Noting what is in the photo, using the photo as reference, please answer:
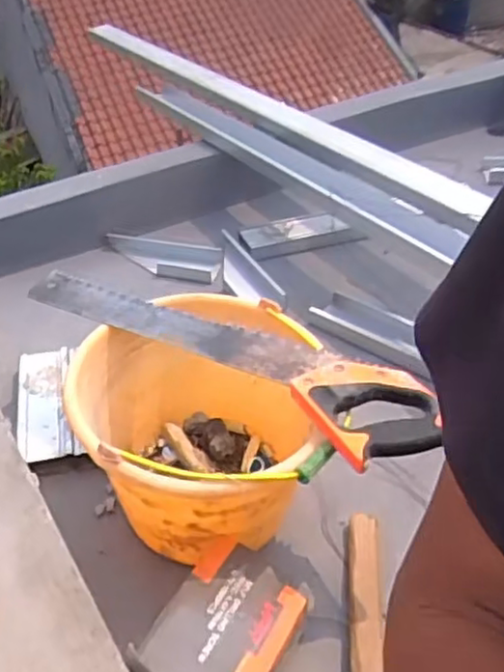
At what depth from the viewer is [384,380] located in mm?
725

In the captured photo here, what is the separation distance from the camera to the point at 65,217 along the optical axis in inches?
52.04

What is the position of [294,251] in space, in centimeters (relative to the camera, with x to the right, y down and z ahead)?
(8.0, -17.1, 132.3)

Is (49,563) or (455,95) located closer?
(49,563)

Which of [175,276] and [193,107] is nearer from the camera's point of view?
[175,276]

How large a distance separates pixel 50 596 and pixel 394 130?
4.709ft

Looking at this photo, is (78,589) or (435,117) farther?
(435,117)

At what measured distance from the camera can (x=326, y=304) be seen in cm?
118.7

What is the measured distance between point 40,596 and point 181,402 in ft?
1.301

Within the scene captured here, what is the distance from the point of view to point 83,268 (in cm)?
128.3

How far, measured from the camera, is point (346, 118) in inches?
61.83

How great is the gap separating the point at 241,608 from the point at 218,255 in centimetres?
75.2

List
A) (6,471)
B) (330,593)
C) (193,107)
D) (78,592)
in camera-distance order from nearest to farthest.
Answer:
(78,592), (6,471), (330,593), (193,107)

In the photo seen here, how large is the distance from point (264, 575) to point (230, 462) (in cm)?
22.3

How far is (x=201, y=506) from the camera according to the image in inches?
27.44

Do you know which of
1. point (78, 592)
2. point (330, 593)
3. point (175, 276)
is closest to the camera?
point (78, 592)

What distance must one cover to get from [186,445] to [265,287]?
0.419 meters

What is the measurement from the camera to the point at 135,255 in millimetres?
1325

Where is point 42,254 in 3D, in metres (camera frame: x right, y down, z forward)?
(-0.454, -0.177, 1.385)

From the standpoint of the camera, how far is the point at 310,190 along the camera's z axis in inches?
47.80

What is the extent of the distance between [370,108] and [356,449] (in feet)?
3.810

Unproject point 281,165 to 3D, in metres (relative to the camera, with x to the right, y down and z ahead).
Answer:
(0.056, -0.335, 1.282)

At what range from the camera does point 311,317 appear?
1161 millimetres
